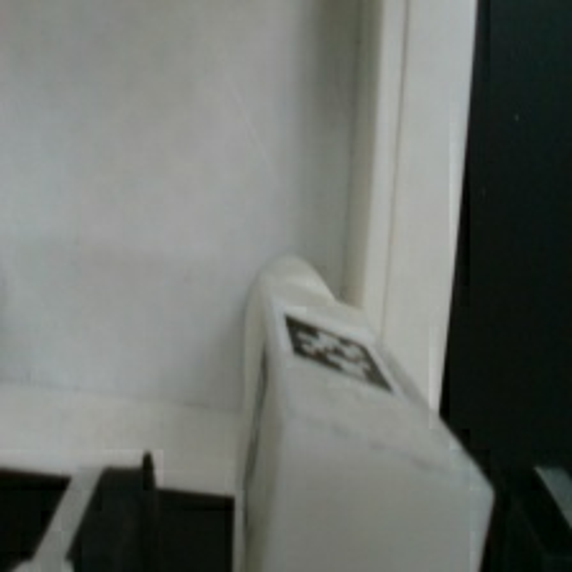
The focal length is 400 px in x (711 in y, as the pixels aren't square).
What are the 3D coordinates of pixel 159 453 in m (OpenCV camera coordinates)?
(-0.040, 0.030, 0.124)

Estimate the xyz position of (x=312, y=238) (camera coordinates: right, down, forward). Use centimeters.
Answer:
(0.8, -0.9, 14.7)

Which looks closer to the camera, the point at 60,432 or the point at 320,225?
the point at 60,432

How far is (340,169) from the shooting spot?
0.478 ft

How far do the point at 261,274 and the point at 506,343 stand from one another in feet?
0.325

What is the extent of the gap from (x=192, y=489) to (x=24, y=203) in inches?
3.10

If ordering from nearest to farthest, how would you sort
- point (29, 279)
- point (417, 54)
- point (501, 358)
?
point (417, 54) → point (29, 279) → point (501, 358)

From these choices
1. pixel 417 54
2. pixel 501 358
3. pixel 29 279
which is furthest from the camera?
pixel 501 358

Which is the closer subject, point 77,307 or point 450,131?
point 450,131

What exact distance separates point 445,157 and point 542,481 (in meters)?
0.062

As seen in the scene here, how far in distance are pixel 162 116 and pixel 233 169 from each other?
2.6 centimetres

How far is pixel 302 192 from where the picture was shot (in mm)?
145

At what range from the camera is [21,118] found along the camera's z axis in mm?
133

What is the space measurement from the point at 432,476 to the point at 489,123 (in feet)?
0.387

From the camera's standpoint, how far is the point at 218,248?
0.473 ft

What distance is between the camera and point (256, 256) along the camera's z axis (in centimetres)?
14.6

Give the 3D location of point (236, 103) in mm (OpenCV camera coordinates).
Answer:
(-19, -35, 140)

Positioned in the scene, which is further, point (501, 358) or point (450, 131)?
point (501, 358)

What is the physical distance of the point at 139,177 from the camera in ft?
0.455

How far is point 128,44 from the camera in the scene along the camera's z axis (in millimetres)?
134

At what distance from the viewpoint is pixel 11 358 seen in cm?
14.0

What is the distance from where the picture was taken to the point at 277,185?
0.473 ft

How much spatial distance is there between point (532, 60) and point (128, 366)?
161 mm
